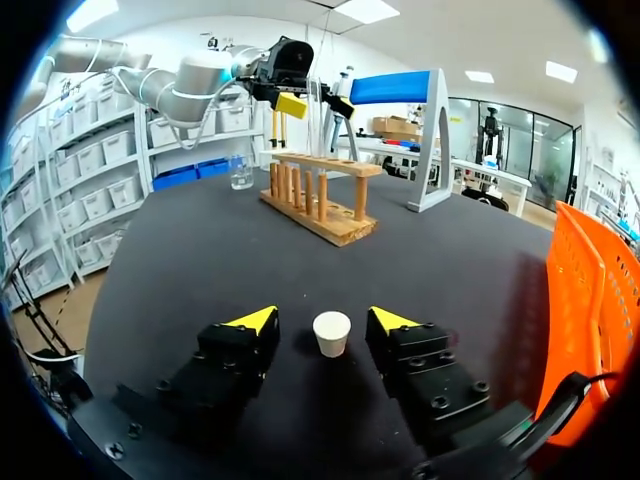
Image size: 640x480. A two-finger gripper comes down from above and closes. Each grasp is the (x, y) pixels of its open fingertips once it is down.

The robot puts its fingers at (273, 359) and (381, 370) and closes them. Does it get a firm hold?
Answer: No

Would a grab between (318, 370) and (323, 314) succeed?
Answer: Yes

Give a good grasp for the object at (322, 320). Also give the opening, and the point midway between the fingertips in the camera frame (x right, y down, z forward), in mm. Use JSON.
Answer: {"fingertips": [[297, 341], [364, 338]], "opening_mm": 42, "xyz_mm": [4, 66, 118]}

